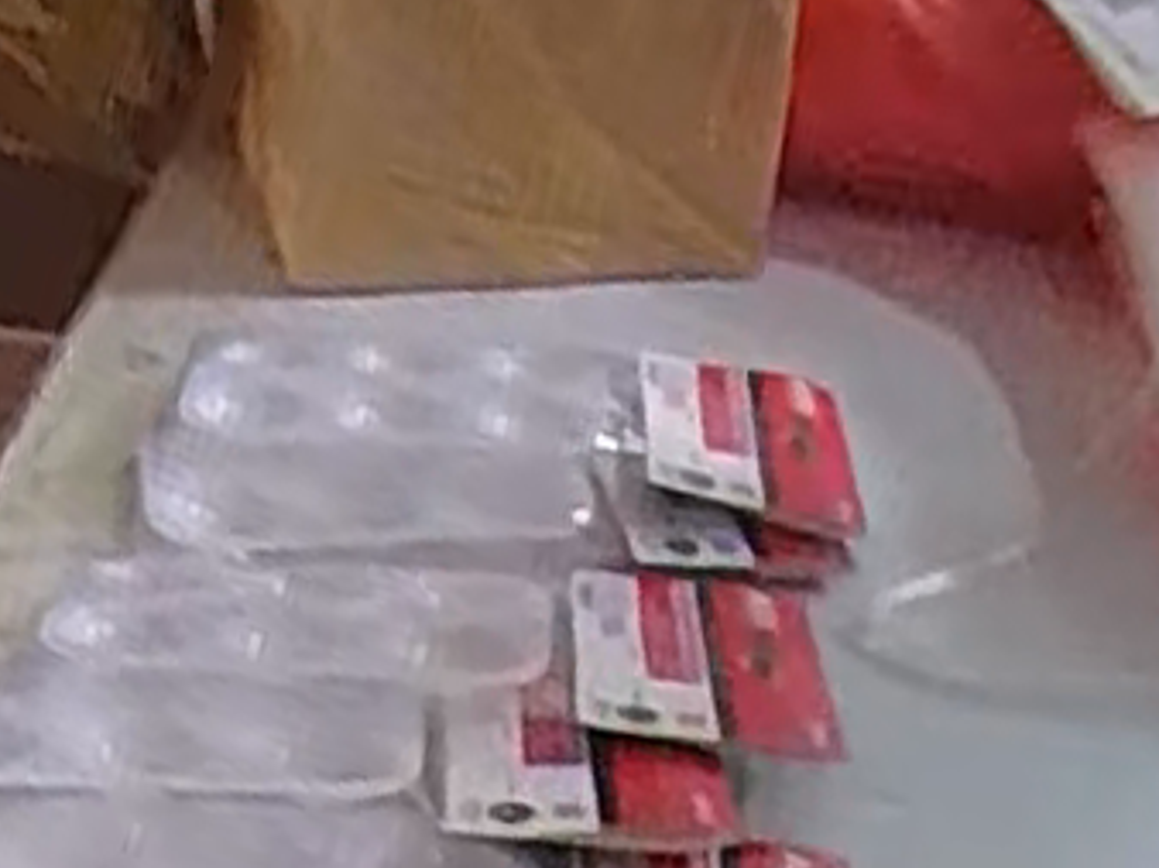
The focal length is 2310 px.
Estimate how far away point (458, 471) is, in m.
0.658
